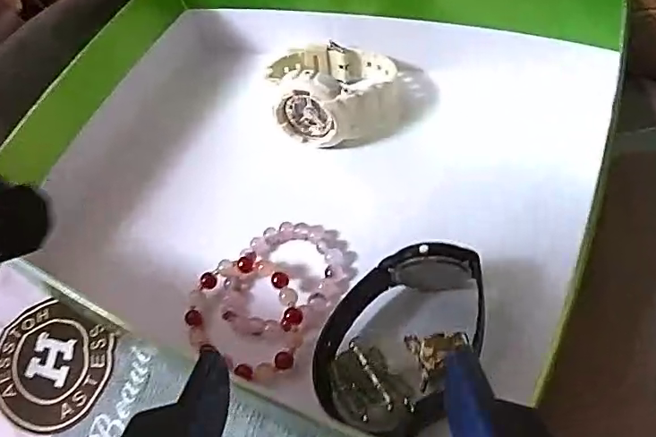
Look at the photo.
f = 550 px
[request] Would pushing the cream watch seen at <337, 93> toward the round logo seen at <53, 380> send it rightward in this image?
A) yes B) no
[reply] B
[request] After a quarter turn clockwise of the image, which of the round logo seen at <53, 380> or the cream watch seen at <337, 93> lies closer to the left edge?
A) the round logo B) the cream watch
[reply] A
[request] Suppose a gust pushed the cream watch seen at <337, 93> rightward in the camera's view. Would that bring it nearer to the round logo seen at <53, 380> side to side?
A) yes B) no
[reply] B
